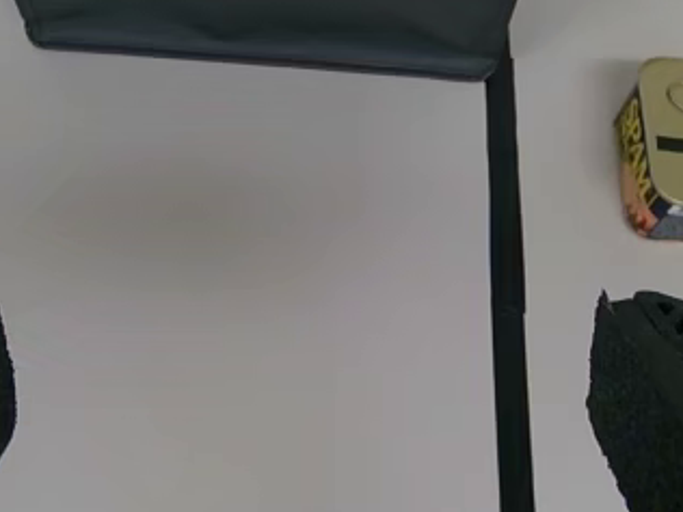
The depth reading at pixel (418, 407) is 0.44 meters.
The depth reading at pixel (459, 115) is 0.53 meters.
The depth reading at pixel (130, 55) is 0.53 meters.
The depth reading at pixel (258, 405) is 0.44 meters.
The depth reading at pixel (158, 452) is 0.43 meters.
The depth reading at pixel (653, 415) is 0.09 meters.
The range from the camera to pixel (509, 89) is 0.54 meters.
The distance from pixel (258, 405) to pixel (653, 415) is 0.36 meters.
